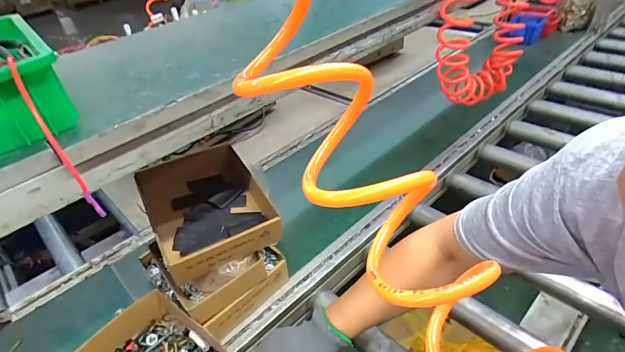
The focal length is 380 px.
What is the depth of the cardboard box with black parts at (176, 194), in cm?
62.4
